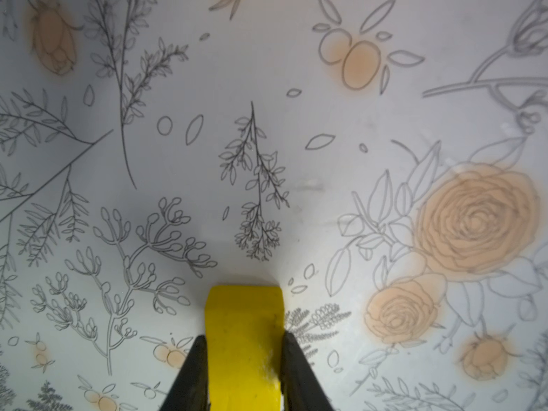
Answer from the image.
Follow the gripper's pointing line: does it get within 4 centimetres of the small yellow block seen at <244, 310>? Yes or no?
yes
